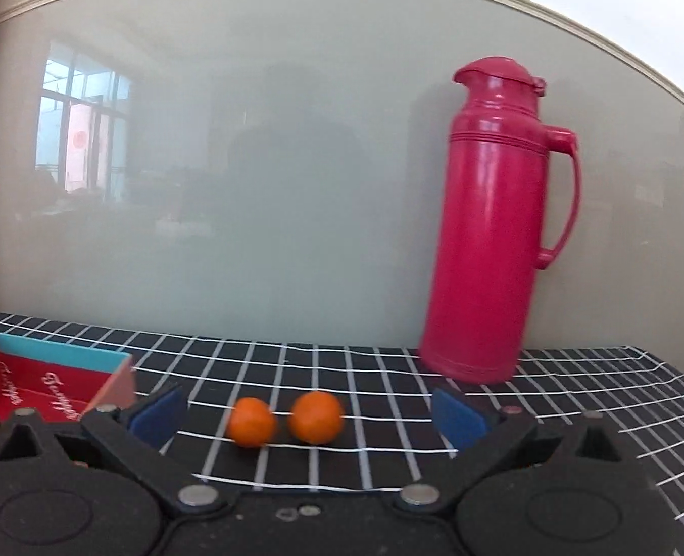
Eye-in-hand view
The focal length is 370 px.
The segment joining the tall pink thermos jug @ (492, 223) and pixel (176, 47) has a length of 0.465 m.
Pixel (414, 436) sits 0.306 m from the camera.
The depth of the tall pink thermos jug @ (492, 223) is 0.388 m.
